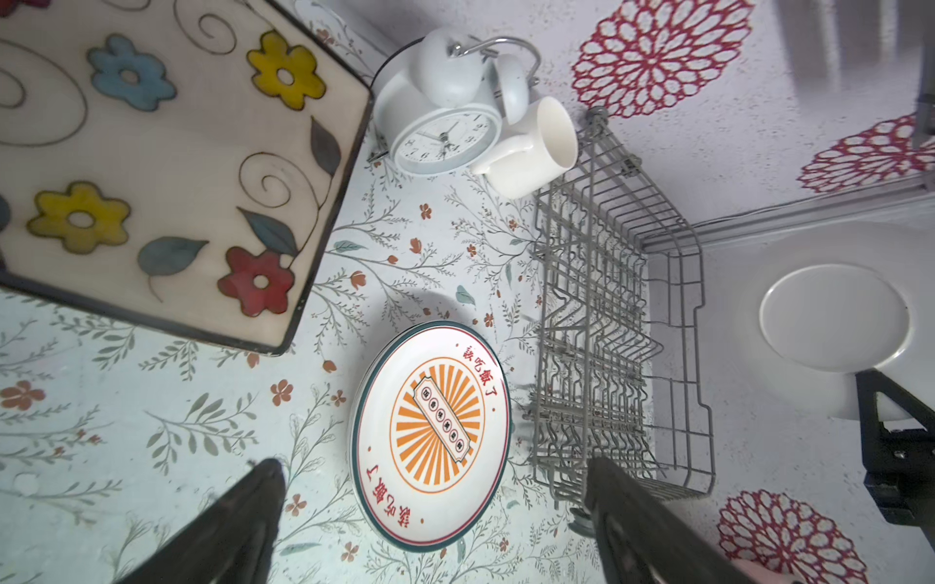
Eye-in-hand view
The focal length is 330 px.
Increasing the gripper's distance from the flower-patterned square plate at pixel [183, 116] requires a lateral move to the right.
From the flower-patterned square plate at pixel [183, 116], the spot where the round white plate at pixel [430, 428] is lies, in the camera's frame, 13cm to the right, 21cm down and 10cm forward.
